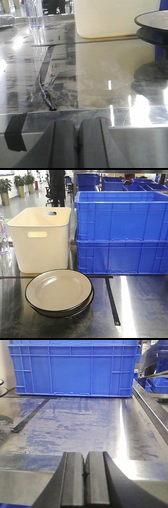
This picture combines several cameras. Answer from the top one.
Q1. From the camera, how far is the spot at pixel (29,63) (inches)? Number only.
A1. 17.0

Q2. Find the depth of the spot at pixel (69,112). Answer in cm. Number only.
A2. 23.9

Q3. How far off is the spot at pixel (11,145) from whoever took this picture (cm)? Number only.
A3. 21.1

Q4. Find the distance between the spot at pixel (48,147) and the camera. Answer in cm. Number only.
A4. 8.5

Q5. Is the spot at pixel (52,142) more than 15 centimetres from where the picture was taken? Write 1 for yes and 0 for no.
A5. 0

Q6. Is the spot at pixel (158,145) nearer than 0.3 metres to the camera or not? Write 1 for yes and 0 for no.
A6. 1

